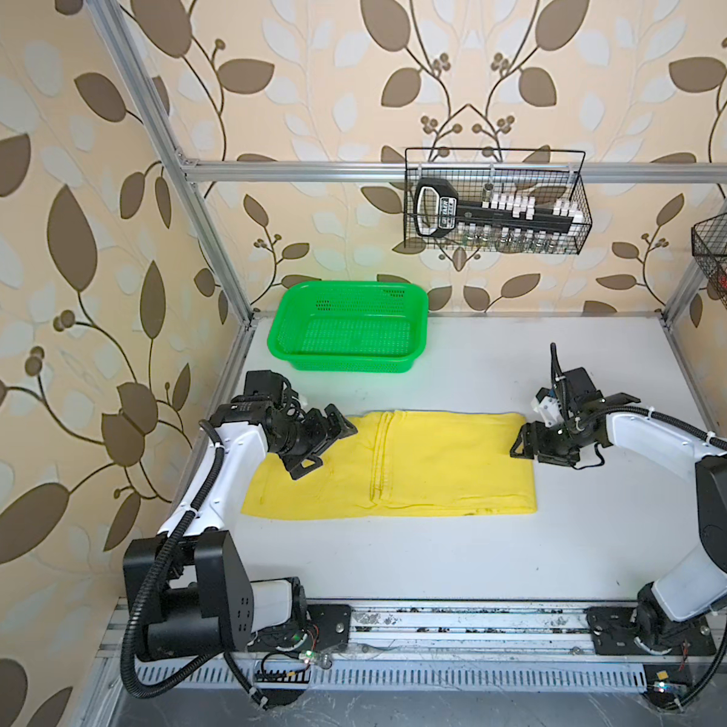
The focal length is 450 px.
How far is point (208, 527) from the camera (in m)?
0.44
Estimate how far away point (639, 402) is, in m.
0.67
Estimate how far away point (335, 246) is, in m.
1.09
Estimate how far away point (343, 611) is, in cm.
77.0
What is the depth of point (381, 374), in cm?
109.6
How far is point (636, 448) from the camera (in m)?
0.64
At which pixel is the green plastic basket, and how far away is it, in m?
(320, 325), 1.205 m
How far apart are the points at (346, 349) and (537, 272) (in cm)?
53.6
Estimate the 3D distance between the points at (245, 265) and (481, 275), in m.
0.61
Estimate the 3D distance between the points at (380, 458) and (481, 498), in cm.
22.8
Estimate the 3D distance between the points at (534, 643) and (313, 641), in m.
0.37
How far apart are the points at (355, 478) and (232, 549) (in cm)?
49.3
